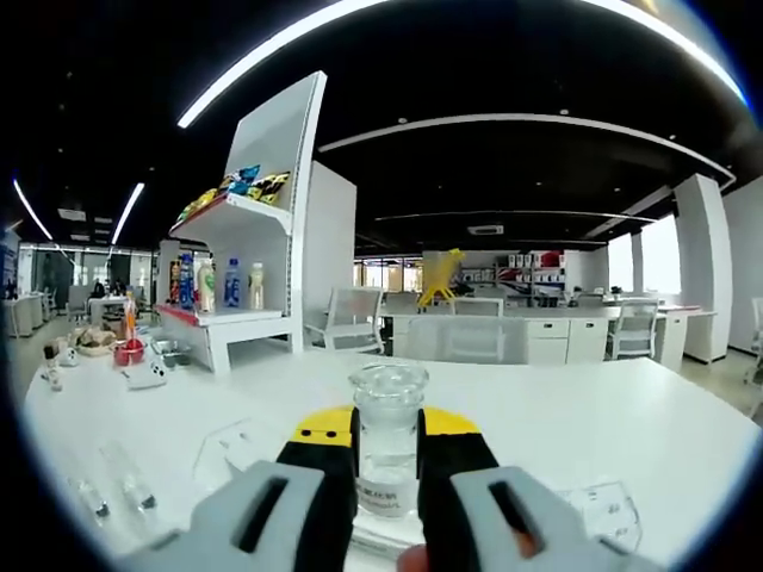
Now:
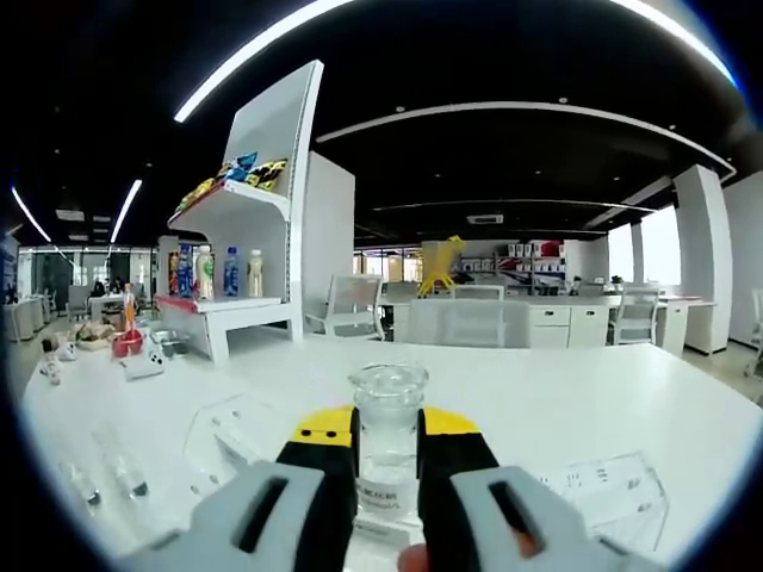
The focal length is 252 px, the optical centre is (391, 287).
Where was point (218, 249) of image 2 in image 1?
[220, 259]
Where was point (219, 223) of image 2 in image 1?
[221, 234]
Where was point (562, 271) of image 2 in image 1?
[561, 281]
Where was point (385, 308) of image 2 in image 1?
[385, 318]
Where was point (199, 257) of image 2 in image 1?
[201, 270]
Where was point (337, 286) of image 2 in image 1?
[338, 297]
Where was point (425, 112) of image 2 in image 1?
[427, 124]
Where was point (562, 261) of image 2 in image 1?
[561, 271]
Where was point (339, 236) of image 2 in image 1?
[339, 246]
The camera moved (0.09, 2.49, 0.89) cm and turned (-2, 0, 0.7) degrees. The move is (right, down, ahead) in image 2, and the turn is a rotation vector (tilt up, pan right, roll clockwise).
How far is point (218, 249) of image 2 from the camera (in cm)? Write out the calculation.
Same point in image 1: (220, 259)
Lens distortion: too large to triangulate
Depth ≈ 101.5 cm
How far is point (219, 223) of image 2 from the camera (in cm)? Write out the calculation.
Same point in image 1: (221, 234)
Lens distortion: too large to triangulate
Depth ≈ 90.3 cm
